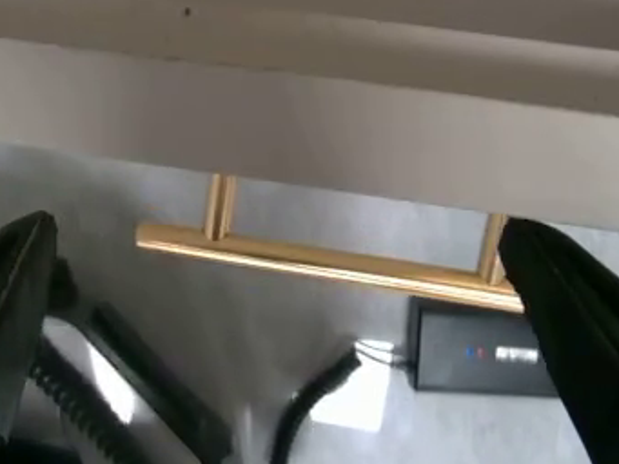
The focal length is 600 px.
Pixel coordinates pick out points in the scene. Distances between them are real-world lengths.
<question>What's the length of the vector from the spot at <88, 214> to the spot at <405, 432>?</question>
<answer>Approx. 47.2 centimeters.</answer>
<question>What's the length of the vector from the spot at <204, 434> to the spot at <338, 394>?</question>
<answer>Approx. 29.9 centimeters.</answer>
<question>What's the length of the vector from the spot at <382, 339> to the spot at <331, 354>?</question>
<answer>Approx. 6.3 centimeters.</answer>
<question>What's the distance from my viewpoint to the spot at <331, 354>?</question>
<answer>Approx. 72.8 centimeters.</answer>
